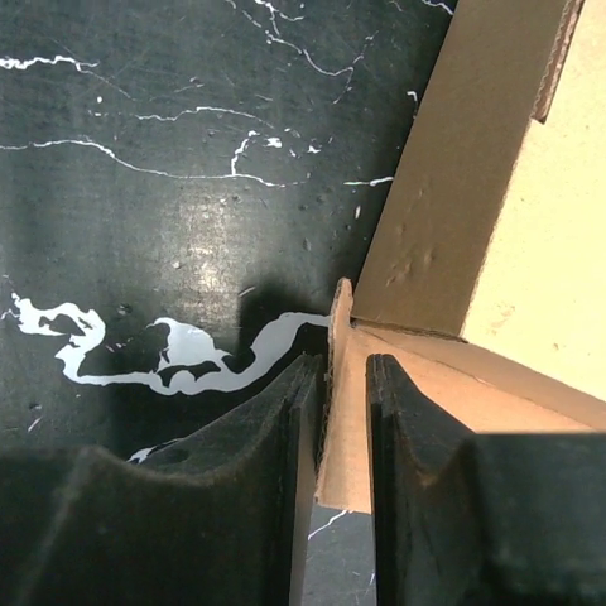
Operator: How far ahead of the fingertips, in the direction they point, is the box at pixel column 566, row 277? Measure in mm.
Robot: 10 mm.
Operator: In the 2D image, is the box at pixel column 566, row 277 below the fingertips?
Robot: No.
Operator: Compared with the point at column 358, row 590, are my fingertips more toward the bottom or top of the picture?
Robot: Top.
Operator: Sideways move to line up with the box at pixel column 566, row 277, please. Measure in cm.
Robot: Right: 6.2 cm.
